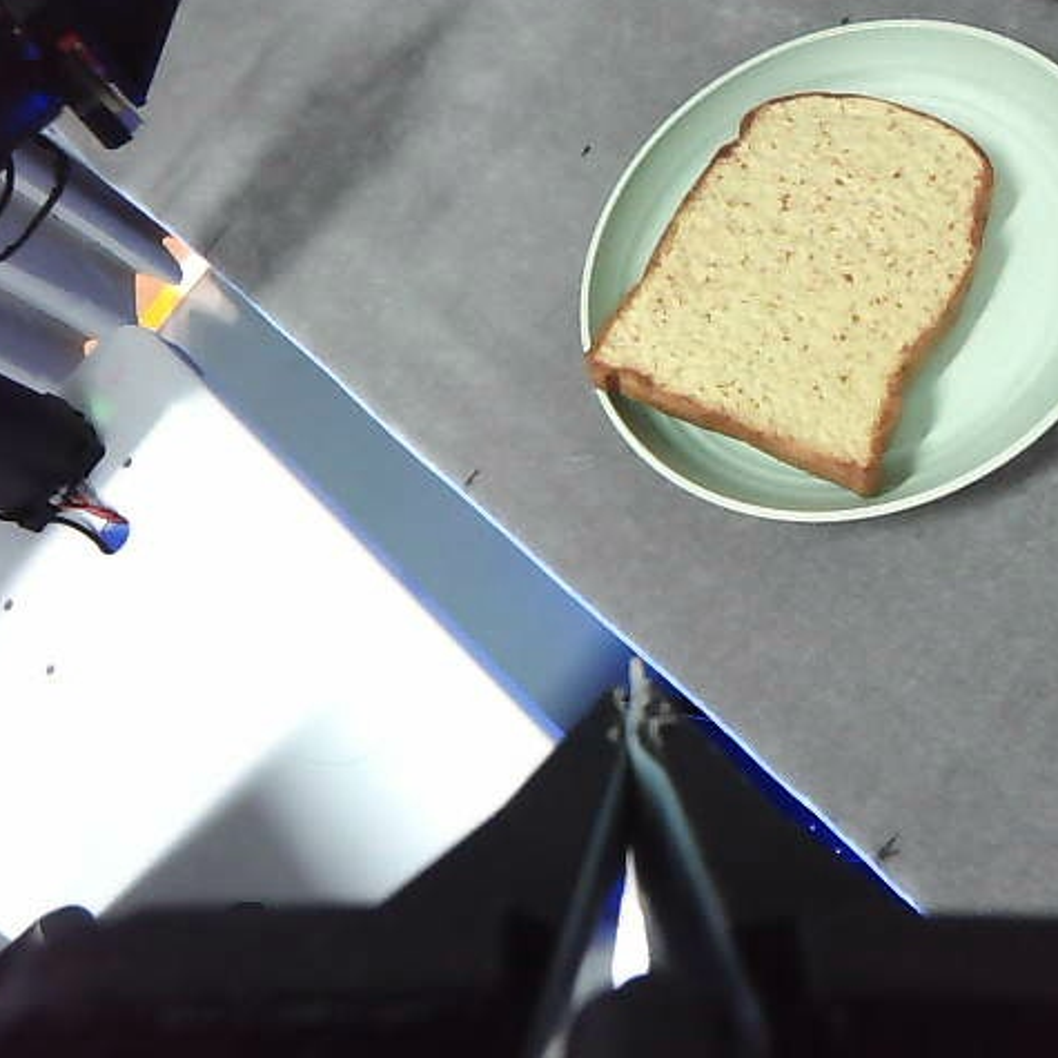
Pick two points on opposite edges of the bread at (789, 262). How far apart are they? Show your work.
Actual size ≈ 11.1 cm
Edge pixels: (677, 212), (944, 331)
Size in pixels = √((944 − 677)² + (331 − 212)²) = 292 px
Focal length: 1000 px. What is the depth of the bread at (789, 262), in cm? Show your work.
Distance = focal length × actual size ÷ size in pixels = 1000 × 11.1 ÷ 292 = 38.0 cm
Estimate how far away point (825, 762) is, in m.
0.335
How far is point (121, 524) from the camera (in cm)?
49.9
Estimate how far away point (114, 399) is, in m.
0.534
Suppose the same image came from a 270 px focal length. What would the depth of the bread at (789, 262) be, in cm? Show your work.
Distance = focal length × actual size ÷ size in pixels = 270 × 11.1 ÷ 292 = 10.3 cm
